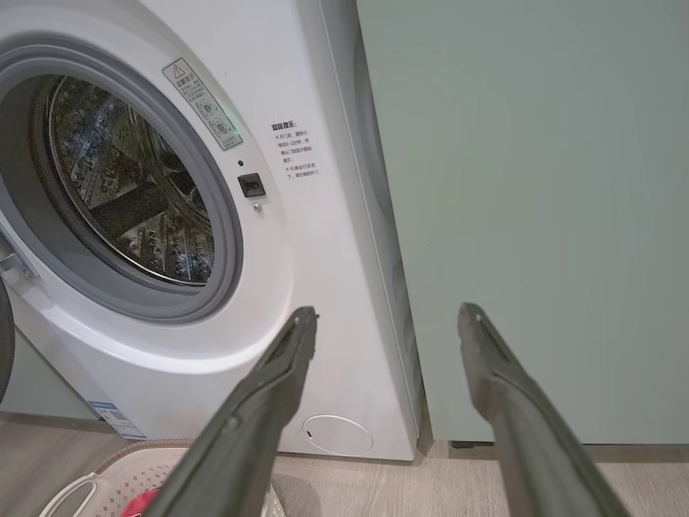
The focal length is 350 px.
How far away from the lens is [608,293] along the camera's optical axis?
308 mm

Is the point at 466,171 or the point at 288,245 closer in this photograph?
the point at 466,171

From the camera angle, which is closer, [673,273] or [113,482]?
[673,273]

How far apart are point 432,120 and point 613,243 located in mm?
192

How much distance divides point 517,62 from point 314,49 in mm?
149

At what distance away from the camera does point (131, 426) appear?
69.5 cm

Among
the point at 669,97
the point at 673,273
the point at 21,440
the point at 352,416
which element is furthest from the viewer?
the point at 21,440

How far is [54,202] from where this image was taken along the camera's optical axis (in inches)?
20.18

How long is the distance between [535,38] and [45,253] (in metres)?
0.607

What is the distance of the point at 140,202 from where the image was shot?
2.214ft

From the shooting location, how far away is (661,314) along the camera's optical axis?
0.307 meters

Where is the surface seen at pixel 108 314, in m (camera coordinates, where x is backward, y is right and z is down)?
(-0.538, -0.340, 0.081)

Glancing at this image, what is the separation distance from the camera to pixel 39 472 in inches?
30.12

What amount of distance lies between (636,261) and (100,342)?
2.288 feet

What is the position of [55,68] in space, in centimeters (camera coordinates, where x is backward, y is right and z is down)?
(-34.0, -26.7, -17.6)

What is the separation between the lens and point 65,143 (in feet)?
1.722

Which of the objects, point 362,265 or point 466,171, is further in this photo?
point 362,265

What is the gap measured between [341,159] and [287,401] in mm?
256

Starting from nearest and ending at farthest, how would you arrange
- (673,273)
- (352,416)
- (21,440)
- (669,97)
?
(669,97) < (673,273) < (352,416) < (21,440)

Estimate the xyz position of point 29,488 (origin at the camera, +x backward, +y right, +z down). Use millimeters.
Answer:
(-736, -639, 466)

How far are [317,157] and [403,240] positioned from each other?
0.109 m

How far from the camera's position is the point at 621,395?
1.219 feet

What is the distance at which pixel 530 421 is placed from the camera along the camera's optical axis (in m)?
0.064
